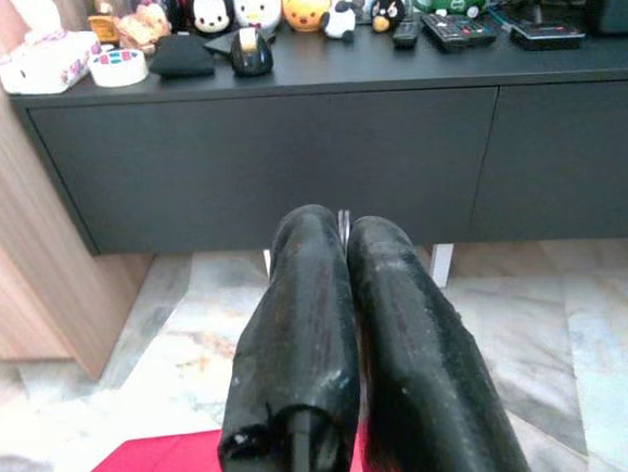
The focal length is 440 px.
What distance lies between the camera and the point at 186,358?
0.977m

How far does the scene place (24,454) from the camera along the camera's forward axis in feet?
2.723

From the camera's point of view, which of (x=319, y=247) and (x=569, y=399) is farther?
(x=569, y=399)

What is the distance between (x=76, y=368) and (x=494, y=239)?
0.946 metres

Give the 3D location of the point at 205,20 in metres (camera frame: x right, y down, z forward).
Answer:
(-0.223, -0.442, 0.893)

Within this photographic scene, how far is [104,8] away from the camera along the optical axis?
0.889 m

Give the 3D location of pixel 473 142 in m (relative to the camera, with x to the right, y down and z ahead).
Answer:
(0.274, -0.160, 0.747)

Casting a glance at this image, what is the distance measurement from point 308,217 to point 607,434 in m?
0.959

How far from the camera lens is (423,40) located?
810 millimetres

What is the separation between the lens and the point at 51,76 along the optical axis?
69.3 cm

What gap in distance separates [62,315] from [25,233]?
17.8 centimetres

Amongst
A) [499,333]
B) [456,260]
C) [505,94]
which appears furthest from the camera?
[456,260]

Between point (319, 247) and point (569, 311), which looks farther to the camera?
point (569, 311)

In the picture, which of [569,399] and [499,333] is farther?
[499,333]

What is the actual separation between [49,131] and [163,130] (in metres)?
0.195

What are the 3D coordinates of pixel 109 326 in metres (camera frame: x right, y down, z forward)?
(-0.463, 0.204, 0.982)

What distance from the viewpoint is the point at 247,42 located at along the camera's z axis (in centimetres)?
70.1

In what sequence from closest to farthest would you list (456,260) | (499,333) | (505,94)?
(505,94), (499,333), (456,260)

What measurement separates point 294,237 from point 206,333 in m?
1.011

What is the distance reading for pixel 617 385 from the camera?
85.2 cm

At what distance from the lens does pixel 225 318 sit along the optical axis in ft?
3.477

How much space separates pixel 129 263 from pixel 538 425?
966 millimetres

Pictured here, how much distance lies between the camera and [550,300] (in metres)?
1.021
